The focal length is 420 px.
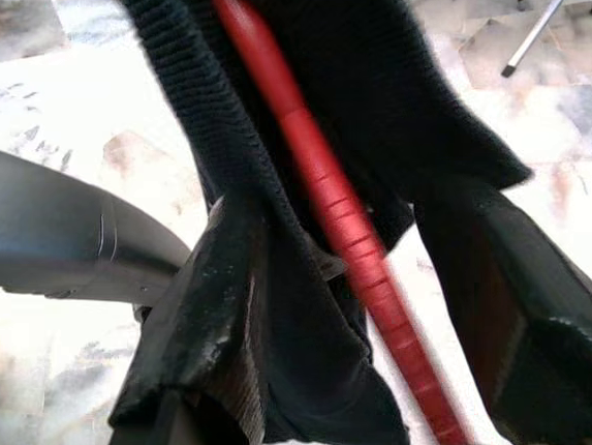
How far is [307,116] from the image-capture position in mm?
90

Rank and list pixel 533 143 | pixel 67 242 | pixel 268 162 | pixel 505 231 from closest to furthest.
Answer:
1. pixel 505 231
2. pixel 268 162
3. pixel 67 242
4. pixel 533 143

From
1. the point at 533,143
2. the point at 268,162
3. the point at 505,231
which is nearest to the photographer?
the point at 505,231

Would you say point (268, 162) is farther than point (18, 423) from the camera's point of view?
No

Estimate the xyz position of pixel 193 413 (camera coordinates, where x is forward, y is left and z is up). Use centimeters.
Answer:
(6.6, 1.6, -3.0)

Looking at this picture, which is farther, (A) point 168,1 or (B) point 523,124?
(B) point 523,124

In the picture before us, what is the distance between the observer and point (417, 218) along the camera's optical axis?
0.306ft

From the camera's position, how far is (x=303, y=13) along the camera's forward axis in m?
0.084

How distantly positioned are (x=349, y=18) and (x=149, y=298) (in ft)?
1.206

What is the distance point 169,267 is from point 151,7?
0.351m

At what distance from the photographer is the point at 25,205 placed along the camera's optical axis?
27.8 cm

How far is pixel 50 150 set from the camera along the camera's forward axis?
109.2 centimetres

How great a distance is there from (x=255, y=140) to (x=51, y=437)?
0.905 meters

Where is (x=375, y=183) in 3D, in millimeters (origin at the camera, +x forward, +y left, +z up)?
(113, -22, 11)

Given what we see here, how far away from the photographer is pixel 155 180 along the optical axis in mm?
1024

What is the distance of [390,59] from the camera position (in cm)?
8.6

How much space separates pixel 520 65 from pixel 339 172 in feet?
4.335

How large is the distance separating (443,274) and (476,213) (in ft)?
0.057

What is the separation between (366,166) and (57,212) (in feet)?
0.865

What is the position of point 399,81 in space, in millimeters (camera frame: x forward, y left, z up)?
(89, -22, 30)

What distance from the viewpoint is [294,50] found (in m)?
0.089

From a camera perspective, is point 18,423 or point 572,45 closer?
point 18,423

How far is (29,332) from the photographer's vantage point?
85.7 centimetres
